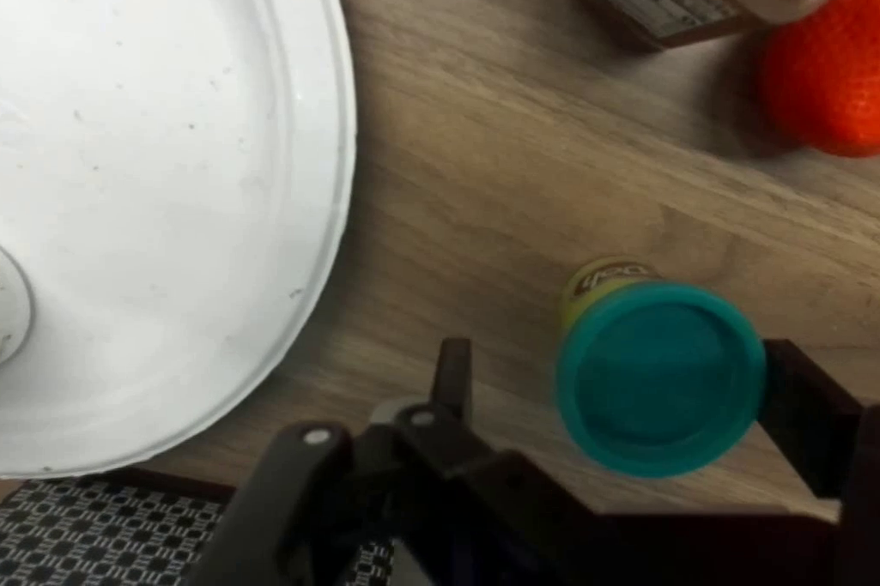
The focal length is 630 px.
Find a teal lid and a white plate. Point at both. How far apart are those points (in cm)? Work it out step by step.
Teal lid: at (663, 348), depth ≈ 15.4 cm
White plate: at (151, 98), depth ≈ 17.9 cm
Offset across the image ≈ 15.5 cm
Depth offset = 17.9 - 15.4 = 2.5 cm
Straight-line distance = √(offset across the image² + depth offset²) = √(15.5² + 2.5²) = 15.7 cm
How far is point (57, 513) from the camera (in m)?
0.183
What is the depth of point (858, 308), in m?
0.207
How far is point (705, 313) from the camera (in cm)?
15.1
